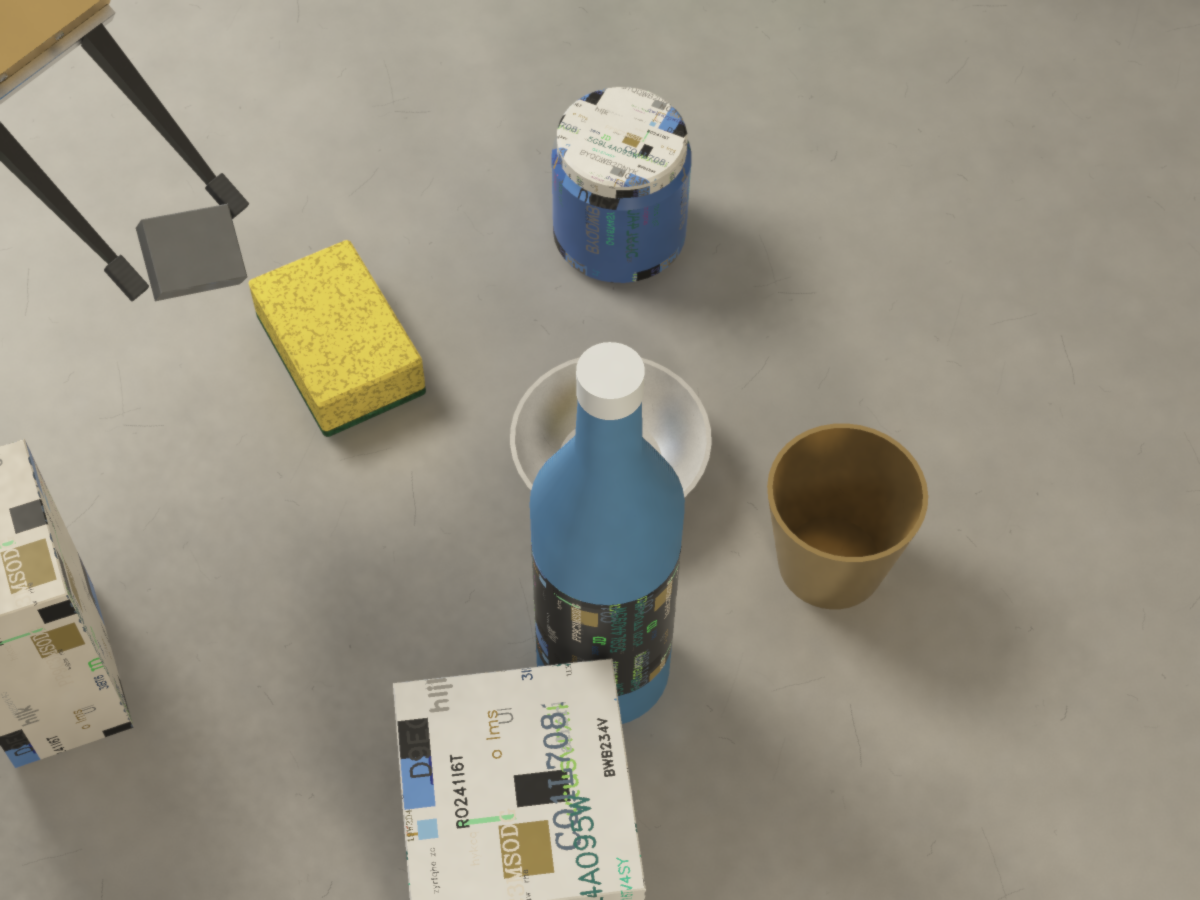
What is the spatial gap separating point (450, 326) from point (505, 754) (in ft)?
1.149

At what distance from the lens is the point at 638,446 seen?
873 mm

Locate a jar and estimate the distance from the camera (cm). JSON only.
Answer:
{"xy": [620, 184], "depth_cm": 114.8}

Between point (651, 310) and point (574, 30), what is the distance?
249 millimetres

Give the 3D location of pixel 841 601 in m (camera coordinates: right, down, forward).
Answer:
(0.139, 0.087, 1.096)

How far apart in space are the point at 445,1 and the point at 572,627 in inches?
22.65

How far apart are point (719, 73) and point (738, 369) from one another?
0.249 m

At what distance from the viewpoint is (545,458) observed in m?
1.151

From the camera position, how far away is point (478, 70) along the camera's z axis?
4.357 ft

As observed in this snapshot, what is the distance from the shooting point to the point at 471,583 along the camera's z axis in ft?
3.663

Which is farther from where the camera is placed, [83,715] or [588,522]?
[83,715]

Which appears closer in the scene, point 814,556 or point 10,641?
point 10,641

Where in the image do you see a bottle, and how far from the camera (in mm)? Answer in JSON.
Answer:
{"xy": [608, 537], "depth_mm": 900}

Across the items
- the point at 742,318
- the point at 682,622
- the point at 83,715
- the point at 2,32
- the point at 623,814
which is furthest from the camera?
the point at 742,318

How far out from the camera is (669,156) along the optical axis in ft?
3.802

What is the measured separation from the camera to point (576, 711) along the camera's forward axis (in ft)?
3.173

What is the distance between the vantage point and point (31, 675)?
978mm

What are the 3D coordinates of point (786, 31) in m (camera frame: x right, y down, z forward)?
(0.132, -0.297, 1.350)

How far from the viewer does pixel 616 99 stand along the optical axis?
1183 mm
